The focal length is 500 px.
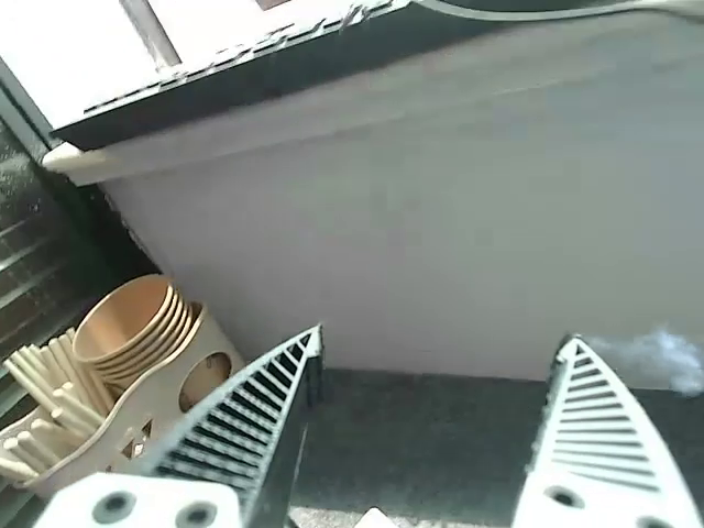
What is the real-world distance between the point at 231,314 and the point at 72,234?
169mm

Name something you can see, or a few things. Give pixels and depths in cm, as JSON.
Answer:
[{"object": "pale wall", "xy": [440, 197], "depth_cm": 32.7}]

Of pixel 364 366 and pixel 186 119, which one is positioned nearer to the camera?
pixel 186 119

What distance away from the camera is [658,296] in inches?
12.13

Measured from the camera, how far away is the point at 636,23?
0.710 feet

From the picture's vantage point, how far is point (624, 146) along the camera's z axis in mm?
263

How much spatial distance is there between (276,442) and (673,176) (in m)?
0.263

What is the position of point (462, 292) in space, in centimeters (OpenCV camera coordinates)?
(8.3, 2.0, 37.3)

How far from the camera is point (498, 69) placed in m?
0.250

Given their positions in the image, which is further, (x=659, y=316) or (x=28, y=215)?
(x=28, y=215)

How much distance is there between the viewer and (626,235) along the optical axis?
11.55 inches

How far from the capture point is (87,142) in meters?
0.380

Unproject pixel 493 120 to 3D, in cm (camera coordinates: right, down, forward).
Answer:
(7.9, -8.1, 28.0)

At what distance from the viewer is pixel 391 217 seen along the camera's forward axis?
0.354m

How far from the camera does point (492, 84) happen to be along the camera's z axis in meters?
0.258

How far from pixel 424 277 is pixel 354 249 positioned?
5.9 centimetres

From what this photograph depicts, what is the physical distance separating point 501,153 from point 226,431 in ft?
0.814

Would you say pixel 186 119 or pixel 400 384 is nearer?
pixel 186 119
